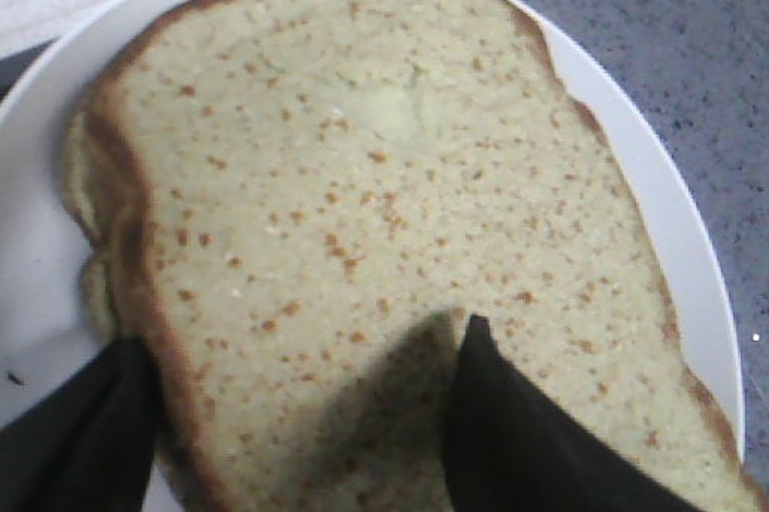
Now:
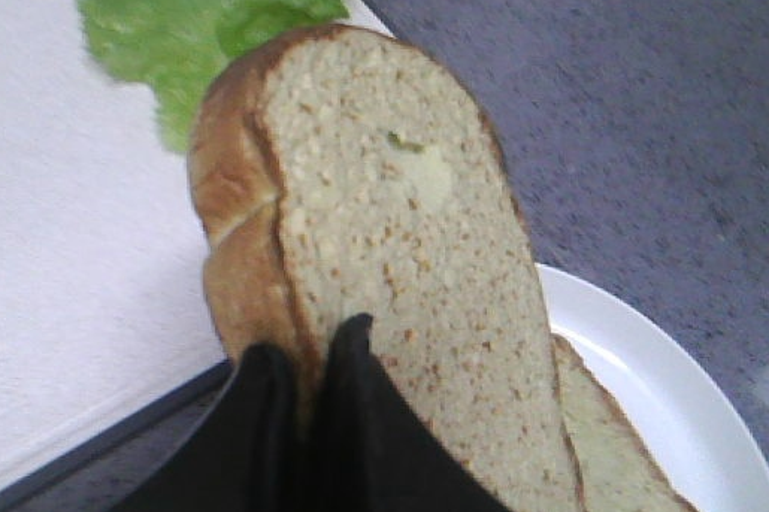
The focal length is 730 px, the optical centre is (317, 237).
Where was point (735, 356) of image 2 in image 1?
[701, 153]
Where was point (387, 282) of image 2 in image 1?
moved
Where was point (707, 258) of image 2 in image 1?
[690, 21]
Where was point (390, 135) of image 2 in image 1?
moved
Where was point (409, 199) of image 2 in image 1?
moved
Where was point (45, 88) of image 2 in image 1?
out of view
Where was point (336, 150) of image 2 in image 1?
moved
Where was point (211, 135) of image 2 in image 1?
moved
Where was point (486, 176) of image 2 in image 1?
moved
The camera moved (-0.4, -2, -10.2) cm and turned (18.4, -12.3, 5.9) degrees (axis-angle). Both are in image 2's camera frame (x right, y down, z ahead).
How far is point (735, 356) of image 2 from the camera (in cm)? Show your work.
In image 1: (701, 153)
Lens distortion: small
With the camera's turn undone = (701, 153) rotated by (-18.4, 12.3, -5.9) degrees = (934, 341)
Shift in x = 934 − 735 = 199 px
Pixels from centre = 934 − 317 = 617 px
Depth = (focal length × move right − pixels from centre × move ahead) ÷ shift = (730 × (-0.4) − 617 × (-10.2)) ÷ 199 = (-292 − (-6293.4)) ÷ 199 = 6001.4 ÷ 199 = 30.2 cm
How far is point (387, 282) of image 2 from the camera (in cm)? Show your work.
In image 1: it moved, so can't triangulate
Depth by eye ≈ 13.6 cm
